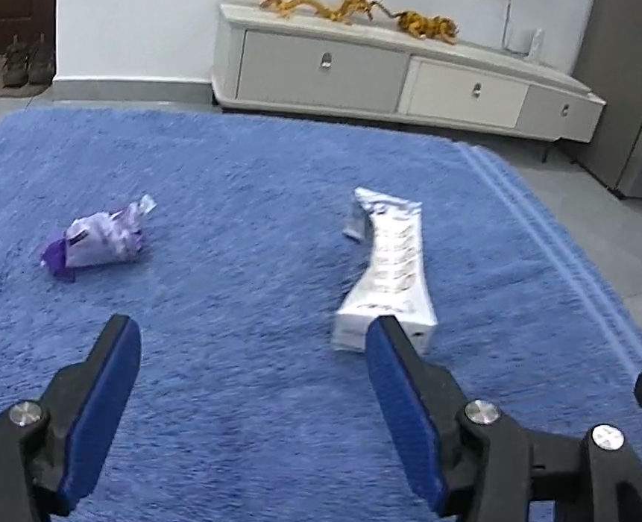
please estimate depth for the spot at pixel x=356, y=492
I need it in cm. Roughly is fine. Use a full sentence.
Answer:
Seen from the camera, the spot at pixel x=356, y=492 lies at a depth of 20 centimeters.
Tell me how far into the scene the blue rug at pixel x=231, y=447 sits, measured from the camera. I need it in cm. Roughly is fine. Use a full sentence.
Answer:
Seen from the camera, the blue rug at pixel x=231, y=447 lies at a depth of 20 centimeters.
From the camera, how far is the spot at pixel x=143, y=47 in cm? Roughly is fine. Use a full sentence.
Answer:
The spot at pixel x=143, y=47 has a depth from the camera of 143 centimeters.
